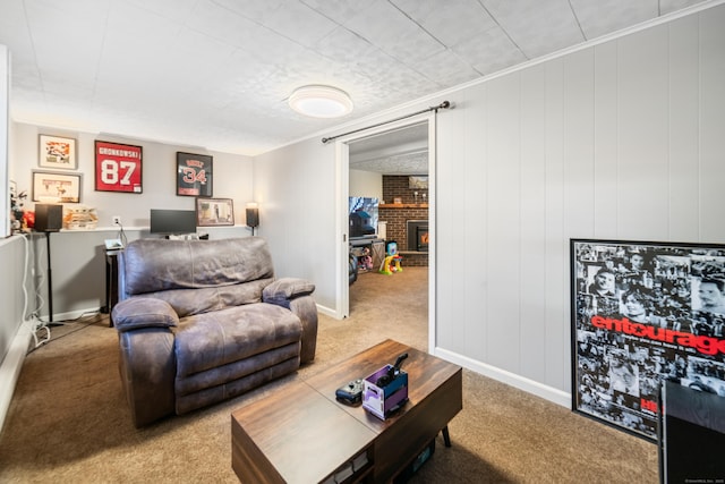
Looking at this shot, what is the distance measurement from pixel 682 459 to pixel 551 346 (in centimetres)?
94

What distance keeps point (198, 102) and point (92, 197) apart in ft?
7.13

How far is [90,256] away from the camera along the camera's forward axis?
3.81 meters

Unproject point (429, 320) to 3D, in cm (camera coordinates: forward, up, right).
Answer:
(279, -70, 60)

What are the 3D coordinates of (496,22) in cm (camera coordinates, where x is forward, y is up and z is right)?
(172, 121, 74)

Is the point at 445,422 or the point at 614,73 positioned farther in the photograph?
the point at 614,73

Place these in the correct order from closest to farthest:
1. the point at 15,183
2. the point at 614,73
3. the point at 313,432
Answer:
the point at 313,432, the point at 614,73, the point at 15,183

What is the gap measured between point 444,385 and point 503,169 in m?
1.59

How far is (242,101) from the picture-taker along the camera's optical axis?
2.90 m

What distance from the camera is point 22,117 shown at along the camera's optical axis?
333 centimetres

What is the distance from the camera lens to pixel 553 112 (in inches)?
81.2

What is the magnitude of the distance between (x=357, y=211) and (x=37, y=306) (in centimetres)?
532

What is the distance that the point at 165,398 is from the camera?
72.0 inches

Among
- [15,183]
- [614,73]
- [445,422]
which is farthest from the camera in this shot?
[15,183]

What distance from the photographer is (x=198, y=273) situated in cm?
260

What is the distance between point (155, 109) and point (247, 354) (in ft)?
8.66

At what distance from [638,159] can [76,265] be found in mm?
5389

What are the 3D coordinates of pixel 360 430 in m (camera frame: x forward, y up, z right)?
(1.20, -0.72, -0.01)

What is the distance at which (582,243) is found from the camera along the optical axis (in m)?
1.96

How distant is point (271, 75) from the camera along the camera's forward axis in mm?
2367

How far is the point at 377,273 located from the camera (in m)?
7.02

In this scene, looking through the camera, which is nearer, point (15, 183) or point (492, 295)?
point (492, 295)

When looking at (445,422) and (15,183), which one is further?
(15,183)
